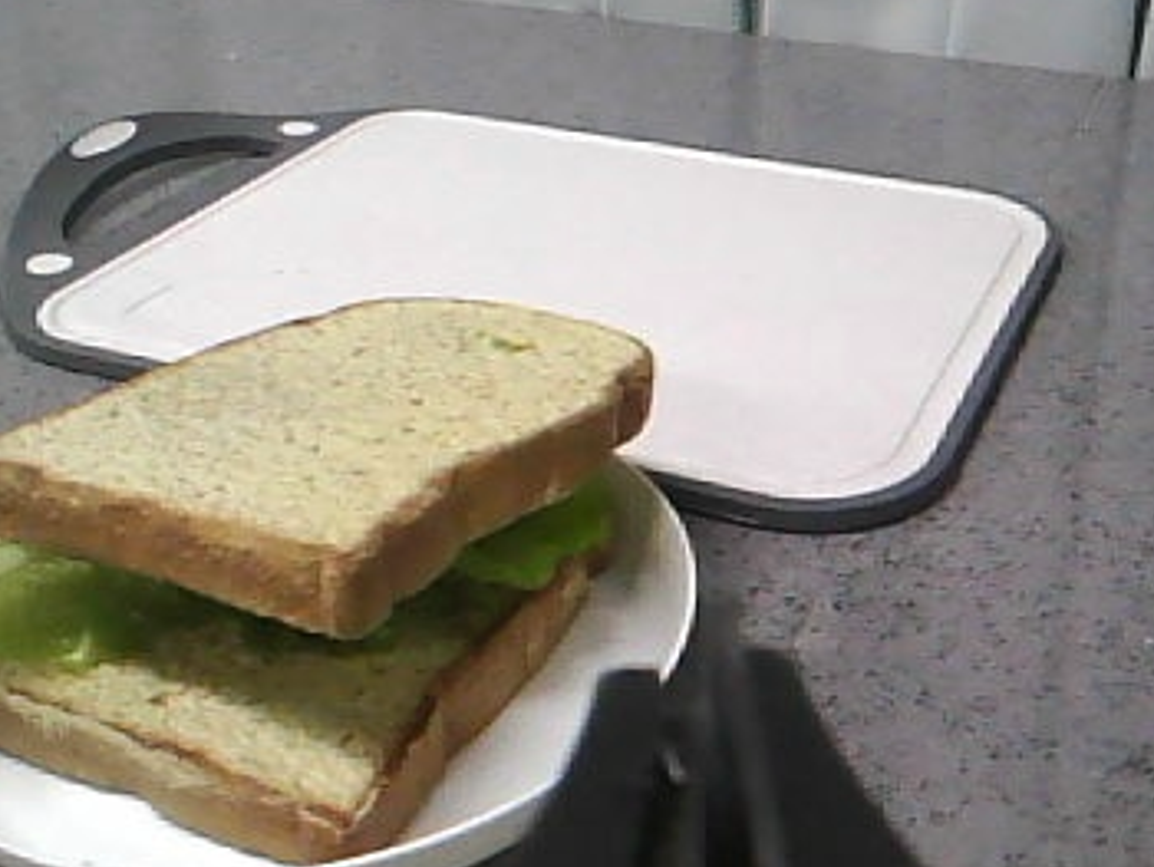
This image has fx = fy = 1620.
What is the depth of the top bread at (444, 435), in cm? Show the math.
True span ≈ 13.4 cm
Endpoints: (90, 560), (650, 364)
Span in pixels = sqrt((650 - 90)^2 + (560 - 364)^2) = 593 px
Distance = focal length * true span / span in pixels = 1620 * 13.4 / 593 = 36.6 cm
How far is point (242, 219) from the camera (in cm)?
61.1
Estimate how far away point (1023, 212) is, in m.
0.615
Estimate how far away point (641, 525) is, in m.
0.408
